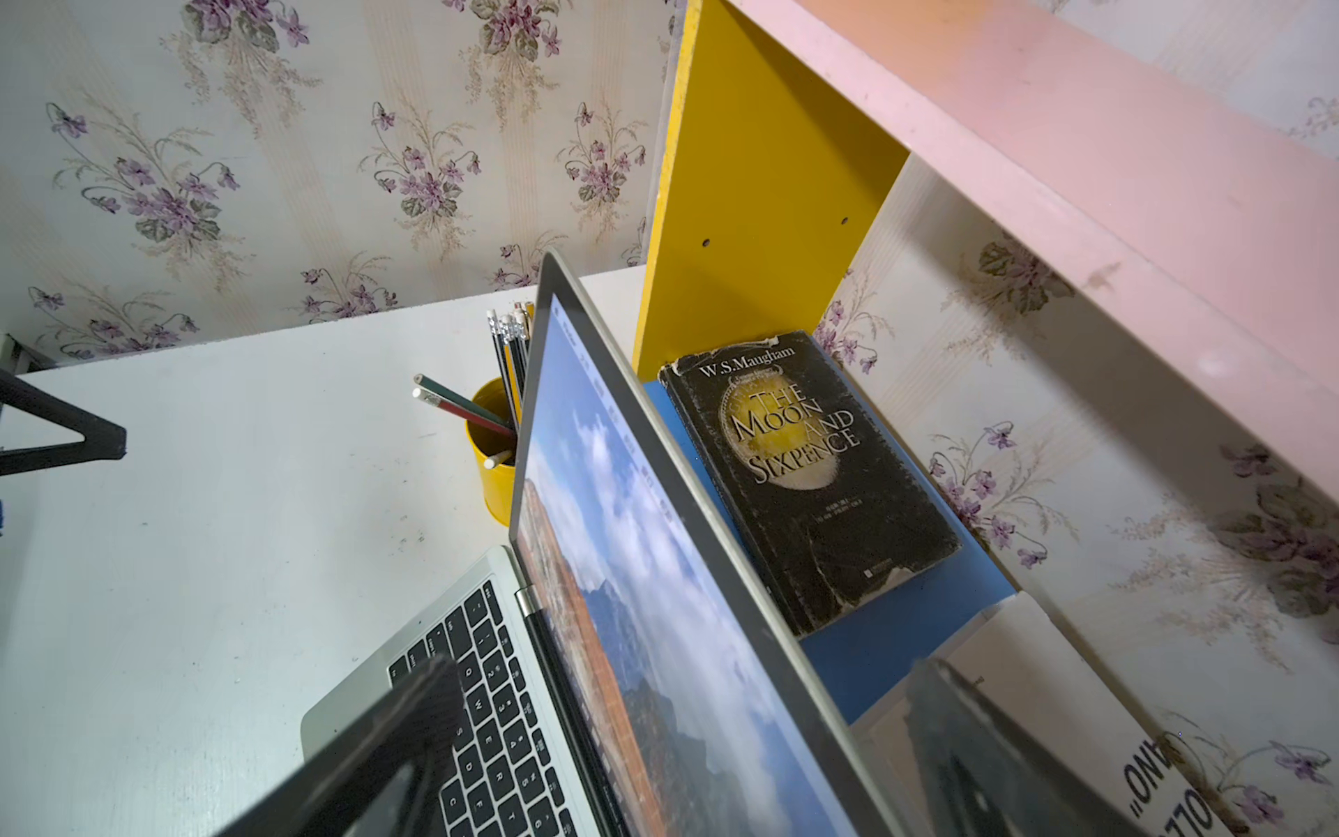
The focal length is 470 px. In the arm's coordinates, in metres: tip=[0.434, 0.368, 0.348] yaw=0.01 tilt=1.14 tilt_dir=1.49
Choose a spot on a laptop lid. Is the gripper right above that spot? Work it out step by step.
Laptop lid: at (651, 543)
Going straight down, the gripper lands at: (612, 754)
Offset right in the picture ≈ -0.002 m
Offset up in the picture ≈ 0.040 m
Picture right, in the arm's axes = (cos(yaw), sin(yaw)) = (cos(0.01), sin(0.01)) = (1.000, 0.010)
Picture up, in the arm's axes = (-sin(yaw), cos(yaw)) = (-0.010, 1.000)
Move = offset right × picture right + offset up × picture up = -0.002 × (1.000, 0.010) + 0.040 × (-0.010, 1.000) = (-0.002, 0.040) m
Target = tip + move = (0.434, 0.368) + (-0.002, 0.040) = (0.432, 0.408) m
Length of the move = √((-0.002)² + 0.040²) = 0.040 m
Lined up (within 0.02 m)? 0.040 ≥ 0.02, so no
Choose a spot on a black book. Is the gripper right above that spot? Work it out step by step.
Black book: at (804, 471)
Going straight down, the gripper lands at: (612, 754)
Offset right in the picture ≈ 0.135 m
Offset up in the picture ≈ 0.174 m
Picture right, in the arm's axes = (cos(yaw), sin(yaw)) = (cos(0.01), sin(0.01)) = (1.000, 0.010)
Picture up, in the arm's axes = (-sin(yaw), cos(yaw)) = (-0.010, 1.000)
Move = offset right × picture right + offset up × picture up = 0.135 × (1.000, 0.010) + 0.174 × (-0.010, 1.000) = (0.133, 0.175) m
Target = tip + move = (0.434, 0.368) + (0.133, 0.175) = (0.567, 0.543) m
Length of the move = √(0.133² + 0.175²) = 0.220 m
Lined up (within 0.02 m)? 0.220 ≥ 0.02, so no
